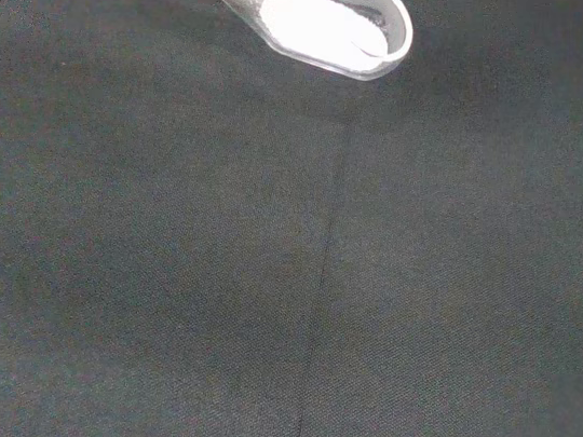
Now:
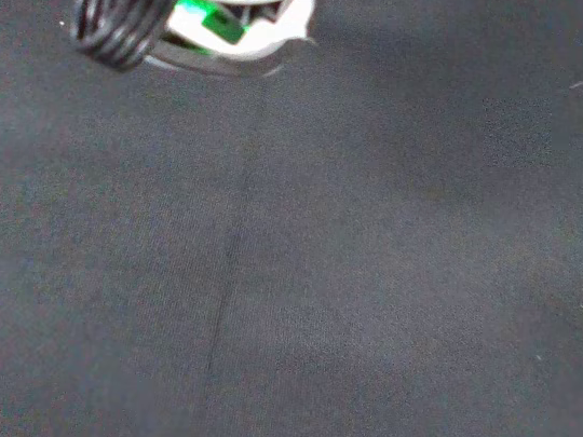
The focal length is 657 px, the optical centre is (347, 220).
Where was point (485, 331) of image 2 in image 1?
[543, 257]
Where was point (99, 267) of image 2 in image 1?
[236, 185]
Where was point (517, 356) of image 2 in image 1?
[567, 279]
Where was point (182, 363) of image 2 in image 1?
[303, 267]
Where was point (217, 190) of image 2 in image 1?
[327, 124]
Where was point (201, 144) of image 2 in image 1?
[313, 81]
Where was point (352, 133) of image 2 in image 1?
[441, 76]
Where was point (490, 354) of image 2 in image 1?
[546, 276]
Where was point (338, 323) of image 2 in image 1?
[424, 243]
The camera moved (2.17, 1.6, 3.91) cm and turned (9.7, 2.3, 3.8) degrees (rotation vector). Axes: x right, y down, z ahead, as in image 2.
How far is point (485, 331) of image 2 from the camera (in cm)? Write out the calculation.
In image 1: (543, 257)
Lens distortion: small
With the camera's turn undone = (543, 257) rotated by (-9.7, -2.3, -3.8) degrees = (524, 357)
Disparity in x = 524 - 485 = 39 px
Pixels from centre = 524 - 347 = 177 px
Depth = (focal length * move right - pixels from centre * move ahead) / disparity = (657 * 2.17 - 177 * 3.91) / 39 = (1425.69 - 692.07) / 39 = 733.62 / 39 = 18.8 cm
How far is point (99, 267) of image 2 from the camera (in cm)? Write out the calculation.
In image 1: (236, 185)
Lens distortion: small
With the camera's turn undone = (236, 185) rotated by (-9.7, -2.3, -3.8) degrees = (209, 305)
Disparity in x = 209 - 99 = 110 px
Pixels from centre = 209 - 347 = -138 px
Depth = (focal length * move right - pixels from centre * move ahead) / disparity = (657 * 2.17 - (-138) * 3.91) / 110 = (1425.69 - (-539.58)) / 110 = 1965.27 / 110 = 17.9 cm
